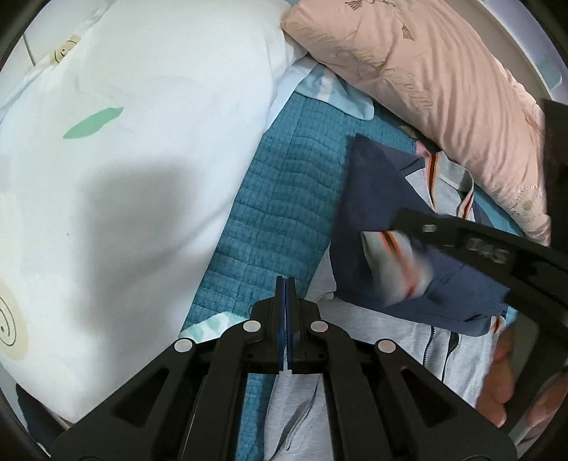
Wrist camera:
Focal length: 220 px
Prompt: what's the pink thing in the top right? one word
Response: Pillow

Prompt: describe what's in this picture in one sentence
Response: A black gripper is over folded navy and grey clothes on a teal quilted bedspread, with a large white cushion on the left and a pink pillow at the top right.

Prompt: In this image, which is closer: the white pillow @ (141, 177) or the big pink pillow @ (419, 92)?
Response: The white pillow

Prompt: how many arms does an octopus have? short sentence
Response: An octopus has eight arms.

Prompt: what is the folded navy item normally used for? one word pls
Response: Wearing

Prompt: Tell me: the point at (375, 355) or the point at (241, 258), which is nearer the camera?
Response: The point at (375, 355)

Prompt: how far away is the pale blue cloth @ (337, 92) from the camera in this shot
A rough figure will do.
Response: 285 mm

